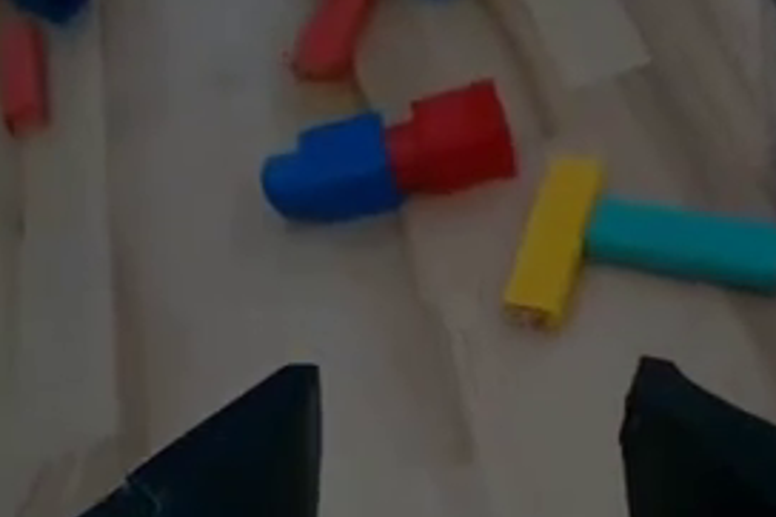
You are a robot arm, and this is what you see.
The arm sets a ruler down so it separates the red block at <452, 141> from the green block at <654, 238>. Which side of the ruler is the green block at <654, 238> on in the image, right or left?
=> right
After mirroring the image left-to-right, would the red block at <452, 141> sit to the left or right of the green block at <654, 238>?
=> right
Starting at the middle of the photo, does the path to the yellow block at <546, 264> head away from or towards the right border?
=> towards
